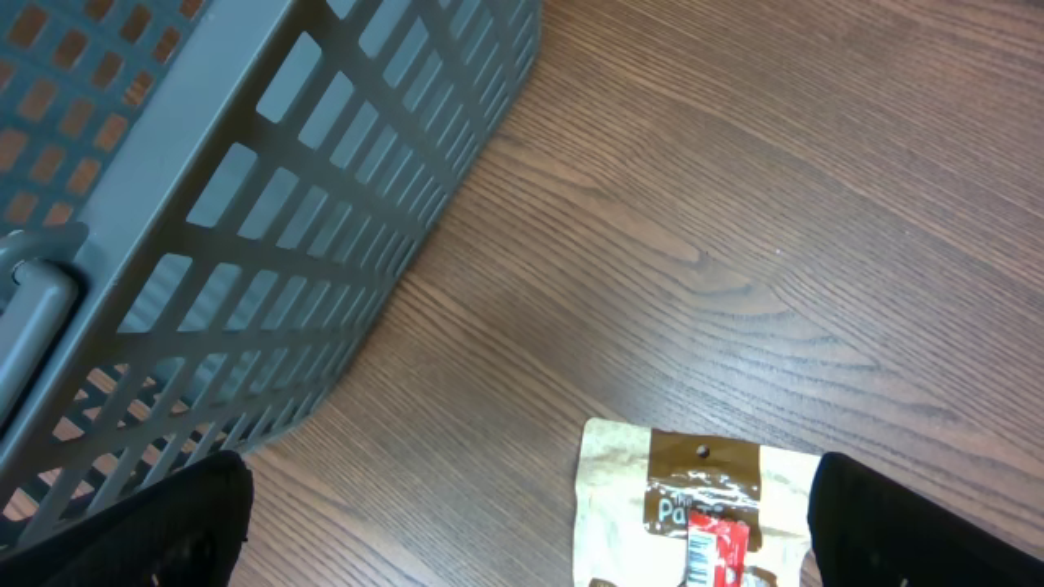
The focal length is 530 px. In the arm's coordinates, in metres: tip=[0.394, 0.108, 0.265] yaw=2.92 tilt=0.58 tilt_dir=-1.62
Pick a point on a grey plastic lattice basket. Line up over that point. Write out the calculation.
Grey plastic lattice basket: at (245, 137)
Going straight down, the gripper lands at: (566, 387)
Error right in the image ≈ -0.079 m
Error up in the image ≈ 0.079 m
Image right, in the arm's axes = (cos(yaw), sin(yaw)) = (cos(2.92), sin(2.92)) = (-0.976, 0.220)
Image up, in the arm's axes = (-sin(yaw), cos(yaw)) = (-0.220, -0.976)
Move = error right × image right + error up × image up = -0.079 × (-0.976, 0.220) + 0.079 × (-0.220, -0.976) = (0.060, -0.094) m
New position = tip + move = (0.394, 0.108) + (0.060, -0.094) = (0.454, 0.014) m
Length of the move = √(0.060² + (-0.094)²) = 0.112 m
Already lined up (within 0.02 m)? 0.112 ≥ 0.02, so no
